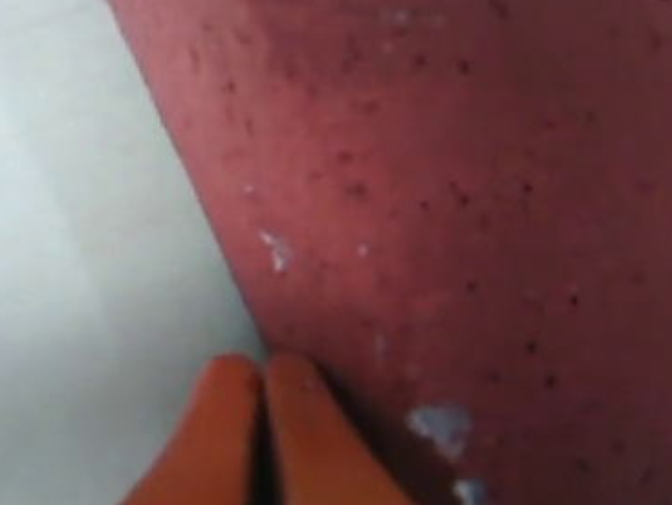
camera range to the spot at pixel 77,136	128 mm
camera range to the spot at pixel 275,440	95 mm
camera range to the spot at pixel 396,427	101 mm
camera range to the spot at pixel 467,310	96 mm
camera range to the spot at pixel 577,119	100 mm
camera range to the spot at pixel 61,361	130 mm
